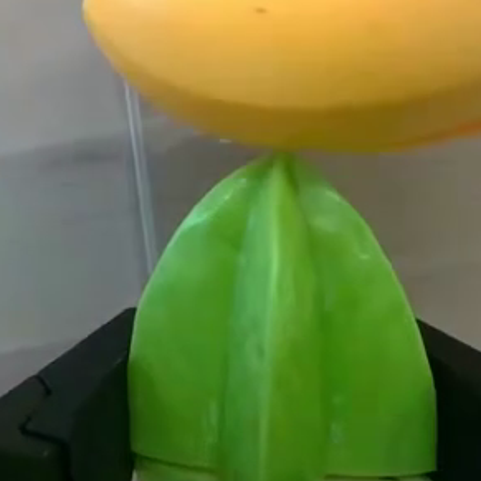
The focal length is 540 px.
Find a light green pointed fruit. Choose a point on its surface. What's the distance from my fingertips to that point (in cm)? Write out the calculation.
Where the fingertips would meet: pixel (273, 337), depth ~ 11.0 cm
Light green pointed fruit: pixel (280, 380), depth ~ 7.6 cm
Forward = object depth - fingertip depth = 7.6 - 11.0 = -3.4 cm
Right of the fingertips ~ -0.2 cm
Down from the fingertips ~ 0.1 cm
Straight-line distance = sqrt(forward**2 + right**2 + down**2) = sqrt((-3.4)**2 + (-0.2)**2 + 0.1**2) = 3.4 cm
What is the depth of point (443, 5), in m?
0.067
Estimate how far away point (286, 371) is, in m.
0.077
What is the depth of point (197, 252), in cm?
8.4
